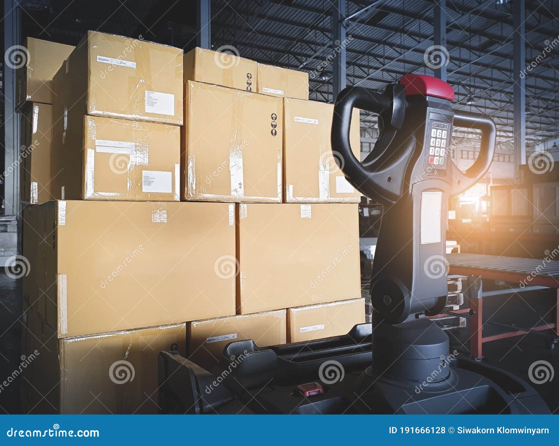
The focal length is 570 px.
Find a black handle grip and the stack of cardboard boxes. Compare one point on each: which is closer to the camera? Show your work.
Black handle grip: pixel (343, 121), depth: about 118.3 cm
Stack of cardboard boxes: pixel (165, 244), depth: about 172.0 cm
Depths: 118.3 < 172.0
Answer: black handle grip
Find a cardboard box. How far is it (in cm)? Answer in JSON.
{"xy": [133, 264], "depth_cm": 167.2}
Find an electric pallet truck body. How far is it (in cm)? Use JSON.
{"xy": [396, 290], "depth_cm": 121.9}
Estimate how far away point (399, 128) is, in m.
1.249
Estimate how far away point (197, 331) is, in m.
1.768
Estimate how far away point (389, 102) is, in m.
1.234
